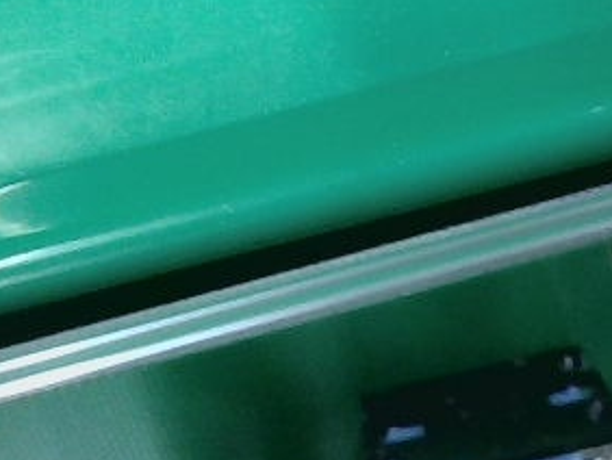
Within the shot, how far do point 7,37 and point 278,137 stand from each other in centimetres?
5.4

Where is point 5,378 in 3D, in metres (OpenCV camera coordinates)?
(-0.042, 0.021, 0.146)

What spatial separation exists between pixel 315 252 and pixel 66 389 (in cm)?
5.4

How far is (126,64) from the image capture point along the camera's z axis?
0.199 meters

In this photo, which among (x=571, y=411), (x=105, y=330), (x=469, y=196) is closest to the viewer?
(x=571, y=411)

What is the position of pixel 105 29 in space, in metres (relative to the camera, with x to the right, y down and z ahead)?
(-0.037, -0.037, 0.198)

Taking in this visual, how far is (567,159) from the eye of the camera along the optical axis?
177 mm

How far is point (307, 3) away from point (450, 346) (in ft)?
0.267

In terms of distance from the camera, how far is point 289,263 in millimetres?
191

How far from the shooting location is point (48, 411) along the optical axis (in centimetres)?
15.9

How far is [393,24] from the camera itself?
0.196 meters

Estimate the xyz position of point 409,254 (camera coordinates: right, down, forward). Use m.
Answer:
(0.015, 0.004, 0.147)

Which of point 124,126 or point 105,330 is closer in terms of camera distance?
point 105,330

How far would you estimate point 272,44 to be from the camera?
0.197 metres

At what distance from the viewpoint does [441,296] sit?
0.146m

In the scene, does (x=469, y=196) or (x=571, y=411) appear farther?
(x=469, y=196)

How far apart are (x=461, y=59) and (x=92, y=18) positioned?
0.070 m

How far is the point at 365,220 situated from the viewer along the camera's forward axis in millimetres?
183

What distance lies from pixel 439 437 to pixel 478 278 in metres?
0.026

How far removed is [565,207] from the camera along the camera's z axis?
148 mm

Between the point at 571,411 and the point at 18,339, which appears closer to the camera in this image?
the point at 571,411

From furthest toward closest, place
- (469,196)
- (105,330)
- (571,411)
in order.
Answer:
(469,196)
(105,330)
(571,411)

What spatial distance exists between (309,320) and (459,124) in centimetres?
6.0
